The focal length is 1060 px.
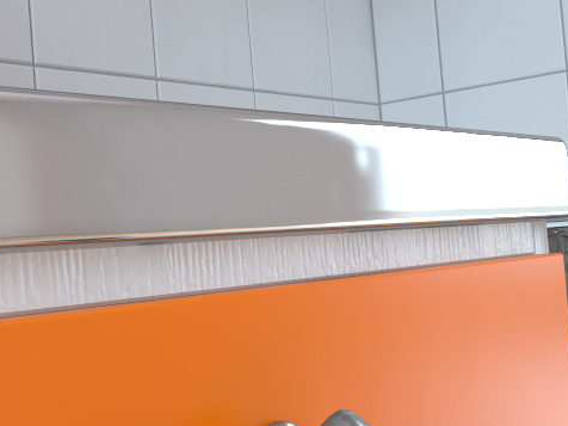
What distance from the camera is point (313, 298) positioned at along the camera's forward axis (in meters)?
0.29

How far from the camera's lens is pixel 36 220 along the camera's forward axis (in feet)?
0.70

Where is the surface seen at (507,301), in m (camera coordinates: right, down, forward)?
(0.08, 0.03, 0.39)

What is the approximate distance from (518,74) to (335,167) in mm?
1252

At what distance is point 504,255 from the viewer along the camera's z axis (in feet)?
1.37

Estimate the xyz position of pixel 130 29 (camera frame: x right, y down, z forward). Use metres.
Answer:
(-0.18, -0.21, 1.21)

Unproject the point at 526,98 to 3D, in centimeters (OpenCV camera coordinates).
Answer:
(34, -16, 150)

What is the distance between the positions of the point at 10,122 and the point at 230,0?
1184 mm

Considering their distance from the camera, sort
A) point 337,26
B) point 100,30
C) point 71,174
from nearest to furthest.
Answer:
point 71,174 < point 100,30 < point 337,26

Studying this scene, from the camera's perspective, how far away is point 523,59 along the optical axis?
1500 mm

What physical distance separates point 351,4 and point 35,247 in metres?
1.43

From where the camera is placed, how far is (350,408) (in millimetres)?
300

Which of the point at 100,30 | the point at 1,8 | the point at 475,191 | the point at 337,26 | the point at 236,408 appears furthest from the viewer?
the point at 337,26

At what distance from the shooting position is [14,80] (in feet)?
3.50

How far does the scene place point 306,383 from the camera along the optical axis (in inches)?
11.2

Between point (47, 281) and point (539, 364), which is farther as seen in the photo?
point (539, 364)

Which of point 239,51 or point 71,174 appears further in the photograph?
point 239,51

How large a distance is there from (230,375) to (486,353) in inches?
5.5

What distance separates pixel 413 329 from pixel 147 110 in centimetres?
13

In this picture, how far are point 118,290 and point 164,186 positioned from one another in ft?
0.09

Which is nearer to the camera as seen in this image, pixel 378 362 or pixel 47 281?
pixel 47 281

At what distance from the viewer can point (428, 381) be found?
0.34 m

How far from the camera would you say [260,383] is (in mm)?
268
